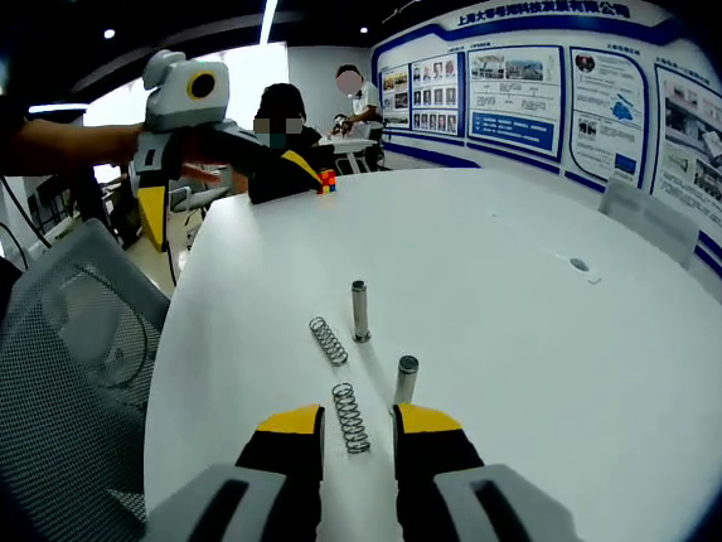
How far does the camera sit from the surface at (232, 71)? Reply in plain English.
Answer: 311 centimeters, roughly.
I'd like the distance from the camera to the surface at (316, 363). Reply in plain English.
Answer: Its depth is about 21 centimeters.
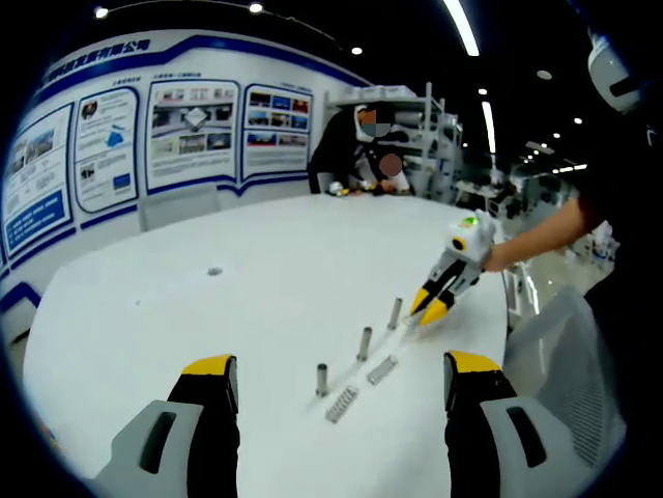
How far does the camera sit from the surface at (175, 342)? Reply in plain English.
Answer: 26 centimeters, roughly.
I'd like the distance from the camera to the surface at (336, 436). Reply in plain English.
Answer: Its depth is about 18 centimeters.
